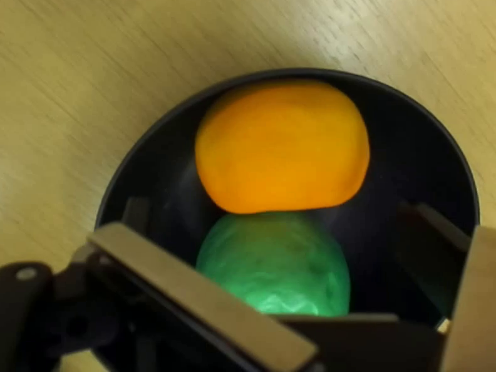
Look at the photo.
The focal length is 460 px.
Question: How wide does the hand have to open to take the orange?
Answer: 7.8 cm.

Question: Quick one: depth of the bowl?
Answer: 22.2 cm.

